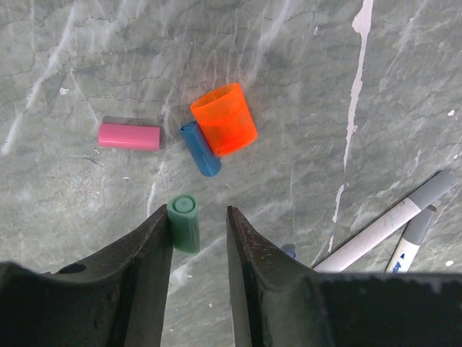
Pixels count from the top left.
Compute the lateral displacement of the pink-purple highlighter from the center of the fingertips. Measure in m. Number only. Use signs: + is left. +0.042
How far is it, along the gripper's heading, from the fingertips to the pink-purple highlighter? Measure in m. Number only. 0.033
